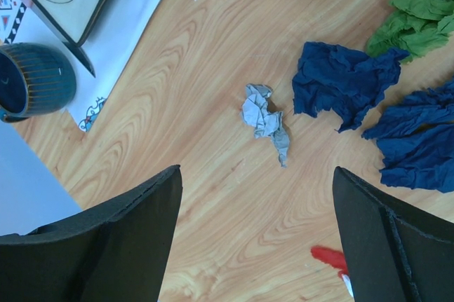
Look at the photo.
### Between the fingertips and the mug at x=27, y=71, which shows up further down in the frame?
the fingertips

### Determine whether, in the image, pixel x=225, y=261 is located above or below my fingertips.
below

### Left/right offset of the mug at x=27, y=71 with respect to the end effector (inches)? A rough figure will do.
left: 10 in

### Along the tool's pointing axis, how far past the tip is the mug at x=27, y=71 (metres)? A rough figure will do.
0.18 m

